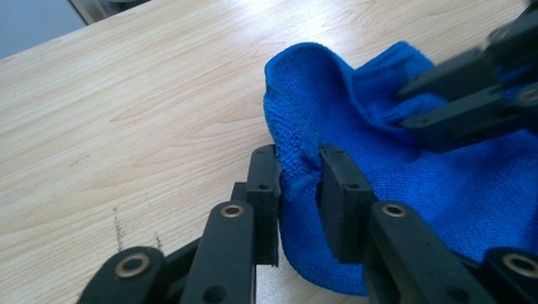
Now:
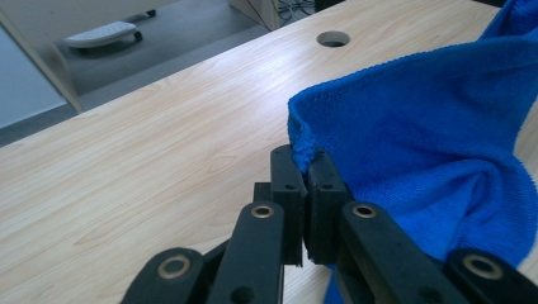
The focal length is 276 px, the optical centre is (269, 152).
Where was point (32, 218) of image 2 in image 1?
[69, 100]
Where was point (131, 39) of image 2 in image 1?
out of view
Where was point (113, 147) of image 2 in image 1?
[150, 39]
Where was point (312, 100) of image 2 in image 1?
moved
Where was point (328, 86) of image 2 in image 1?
moved
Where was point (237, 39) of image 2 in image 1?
out of view
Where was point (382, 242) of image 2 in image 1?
on the gripper
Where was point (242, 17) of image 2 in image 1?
out of view
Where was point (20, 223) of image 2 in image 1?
[59, 104]
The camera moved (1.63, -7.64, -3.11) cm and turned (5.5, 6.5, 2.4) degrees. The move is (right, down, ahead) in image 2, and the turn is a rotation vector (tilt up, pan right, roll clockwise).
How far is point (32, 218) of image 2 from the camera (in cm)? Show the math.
Match in image 1: (69, 100)
Lens distortion: small
Corrected for the turn = (69, 100) rotated by (-5.5, -6.5, -2.4) degrees = (18, 133)
Shift in y = 133 - 218 = -85 px
Pixels from centre = 133 - 152 = -19 px
Depth = (focal length · move down - pixels from centre · move ahead) / shift = (276 · (-7.64) - (-19) · (-3.11)) / (-85) = (-2108.64 - 59.09) / (-85) = -2167.73 / (-85) = 25.5 cm
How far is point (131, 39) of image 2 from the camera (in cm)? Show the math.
Match in image 1: out of view, so can't triangulate
Estimated depth ≈ 168.9 cm
